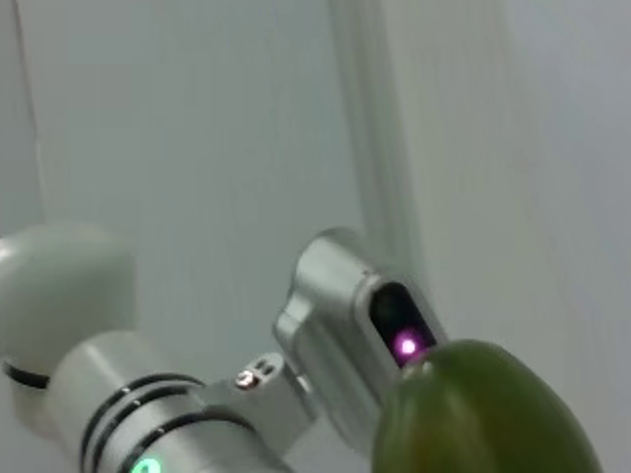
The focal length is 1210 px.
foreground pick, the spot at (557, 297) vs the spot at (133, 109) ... the spot at (557, 297)
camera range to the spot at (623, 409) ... 33 inches
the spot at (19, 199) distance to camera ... 53 inches
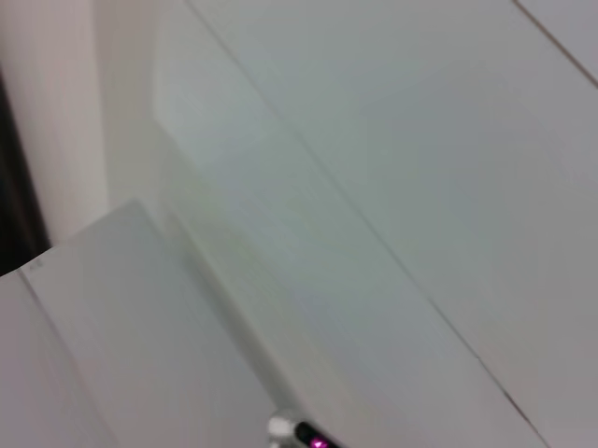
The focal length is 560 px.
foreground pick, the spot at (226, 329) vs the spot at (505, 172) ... the spot at (505, 172)
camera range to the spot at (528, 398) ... 28 inches
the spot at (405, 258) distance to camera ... 31 inches
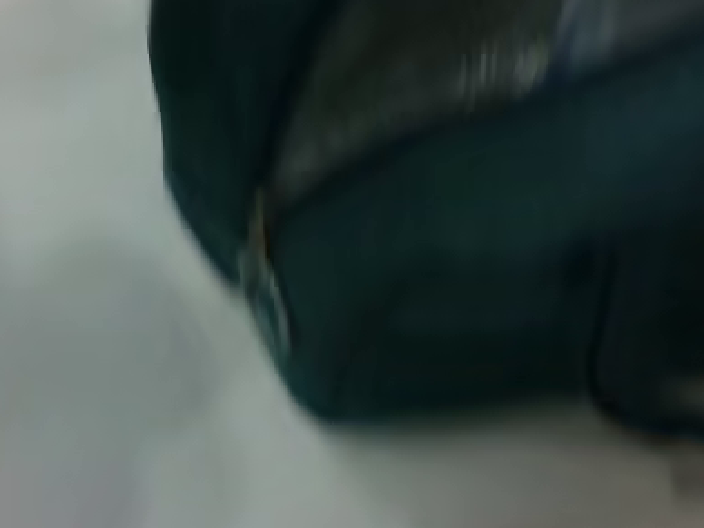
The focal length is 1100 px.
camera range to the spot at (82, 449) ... 18 inches
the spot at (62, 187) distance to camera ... 23 inches
